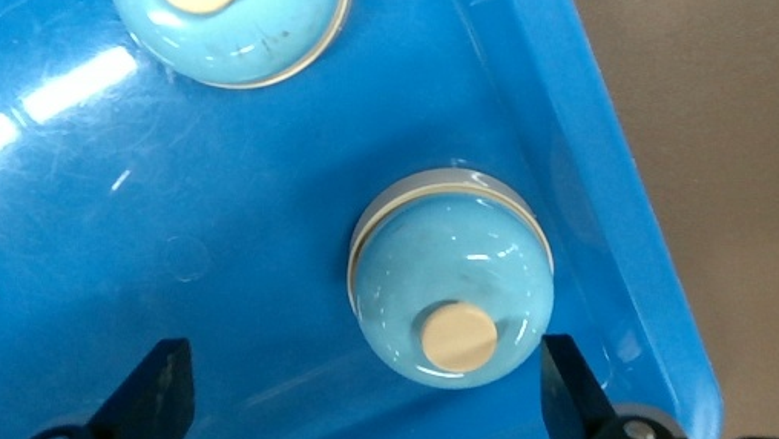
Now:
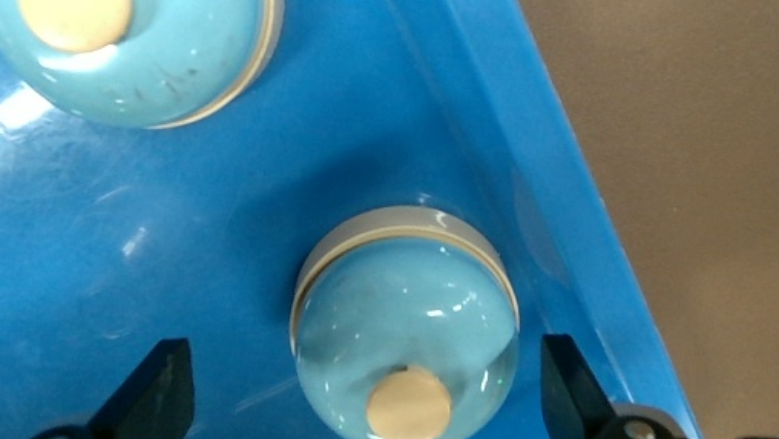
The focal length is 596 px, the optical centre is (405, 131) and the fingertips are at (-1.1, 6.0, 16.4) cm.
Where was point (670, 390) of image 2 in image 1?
[693, 347]
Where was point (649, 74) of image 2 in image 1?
[676, 56]
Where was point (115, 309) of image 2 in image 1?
[190, 254]
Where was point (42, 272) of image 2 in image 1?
[127, 218]
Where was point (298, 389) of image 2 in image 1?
[353, 330]
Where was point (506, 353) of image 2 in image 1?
[543, 298]
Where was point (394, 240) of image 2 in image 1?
[443, 196]
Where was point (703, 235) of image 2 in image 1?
[722, 207]
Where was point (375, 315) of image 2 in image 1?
[427, 258]
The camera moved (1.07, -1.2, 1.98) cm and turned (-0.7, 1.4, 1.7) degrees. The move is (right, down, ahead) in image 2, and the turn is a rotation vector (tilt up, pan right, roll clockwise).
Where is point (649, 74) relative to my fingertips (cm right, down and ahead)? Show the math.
Same point in image 1: (676, 56)
Lens distortion: small
Corrected for the turn = (676, 56) rotated by (0.7, -1.4, -1.7) degrees = (657, 42)
Disparity in y = 42 - 74 = -32 px
Pixels from centre = 42 - 131 = -89 px
Depth = (focal length * move down - pixels from centre * move ahead) / disparity = (596 * (-1.2) - (-89) * 1.98) / (-32) = (-715.2 - (-176.22)) / (-32) = -538.98 / (-32) = 16.8 cm
Right of the camera = (x - centre x) * depth / focal length = (649 - 405) * 16.8 / 596 = 6.9 cm
Down from the camera = (y - centre y) * depth / focal length = (74 - 131) * 16.8 / 596 = -1.6 cm
From the fingertips = (right, down, depth) - fingertips = (6.9, -1.6, 16.8) - (-1.1, 6.0, 16.4) = (8.0, -7.6, 0.4) cm
Between the fingers? no
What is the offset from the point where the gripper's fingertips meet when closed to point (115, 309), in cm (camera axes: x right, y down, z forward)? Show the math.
Same point in image 1: (190, 254)
Lens distortion: small
Corrected for the turn = (190, 254) rotated by (0.7, -1.4, -1.7) degrees = (178, 254)
Disparity in x = 178 - 115 = 63 px
Pixels from centre = 178 - 405 = -227 px
Depth = (focal length * move right - pixels from centre * move ahead) / disparity = (596 * 1.07 - (-227) * 1.98) / 63 = (637.72 - (-449.46)) / 63 = 1087.18 / 63 = 17.3 cm
Right of the camera = (x - centre x) * depth / focal length = (115 - 405) * 17.3 / 596 = -8.4 cm
Down from the camera = (y - centre y) * depth / focal length = (309 - 131) * 17.3 / 596 = 5.2 cm
From the fingertips = (right, down, depth) - fingertips = (-8.4, 5.2, 17.3) - (-1.1, 6.0, 16.4) = (-7.3, -0.8, 0.9) cm
Between the fingers? no
